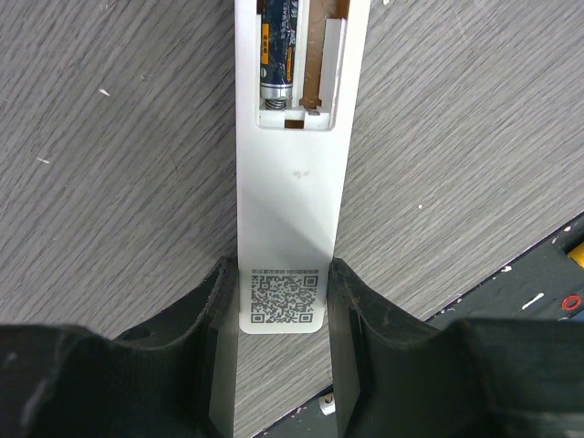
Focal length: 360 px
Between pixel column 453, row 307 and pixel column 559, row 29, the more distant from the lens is pixel column 453, row 307.
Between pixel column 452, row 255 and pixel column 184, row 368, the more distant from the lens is pixel column 452, row 255.
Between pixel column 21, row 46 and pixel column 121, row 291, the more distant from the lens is pixel column 121, row 291.
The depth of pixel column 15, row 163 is 12.5cm.
